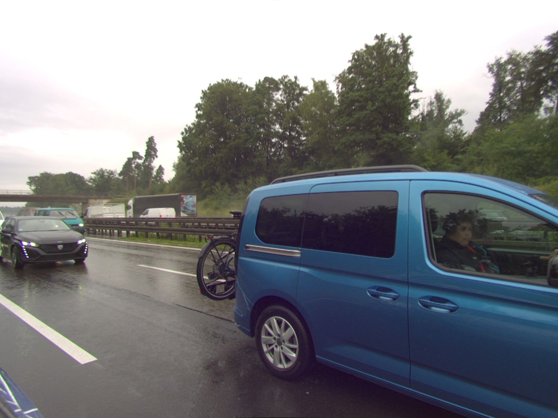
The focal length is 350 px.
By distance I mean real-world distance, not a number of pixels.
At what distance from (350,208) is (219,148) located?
66975 millimetres

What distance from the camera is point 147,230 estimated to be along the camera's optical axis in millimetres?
19603

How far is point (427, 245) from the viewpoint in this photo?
2583 millimetres

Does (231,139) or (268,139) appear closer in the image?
(268,139)

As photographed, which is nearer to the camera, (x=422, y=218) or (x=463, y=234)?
(x=463, y=234)

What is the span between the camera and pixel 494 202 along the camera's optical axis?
2.08 metres

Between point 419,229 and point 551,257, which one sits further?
point 419,229

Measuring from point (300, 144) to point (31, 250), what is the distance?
59.4 m

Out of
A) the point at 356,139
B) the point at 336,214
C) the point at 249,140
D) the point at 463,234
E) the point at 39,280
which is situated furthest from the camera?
the point at 249,140

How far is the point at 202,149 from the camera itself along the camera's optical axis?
68.7m

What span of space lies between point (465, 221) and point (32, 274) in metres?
10.2

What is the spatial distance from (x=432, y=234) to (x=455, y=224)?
0.19 m

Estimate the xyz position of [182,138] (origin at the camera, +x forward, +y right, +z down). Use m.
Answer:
(72.79, -20.18, -14.43)

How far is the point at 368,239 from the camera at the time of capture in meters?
2.55

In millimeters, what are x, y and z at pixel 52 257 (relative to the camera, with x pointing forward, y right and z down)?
(9859, -6415, 1331)

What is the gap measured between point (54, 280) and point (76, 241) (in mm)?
1302

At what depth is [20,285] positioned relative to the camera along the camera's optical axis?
730 centimetres

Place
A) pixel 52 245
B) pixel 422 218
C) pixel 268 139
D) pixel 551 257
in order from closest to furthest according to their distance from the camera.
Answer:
pixel 551 257
pixel 422 218
pixel 52 245
pixel 268 139

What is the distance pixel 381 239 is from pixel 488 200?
0.71 m

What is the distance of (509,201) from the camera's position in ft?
6.47

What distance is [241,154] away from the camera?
69363 millimetres

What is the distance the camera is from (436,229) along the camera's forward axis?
220 centimetres

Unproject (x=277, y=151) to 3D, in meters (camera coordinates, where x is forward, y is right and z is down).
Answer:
(68.62, -0.20, -11.15)
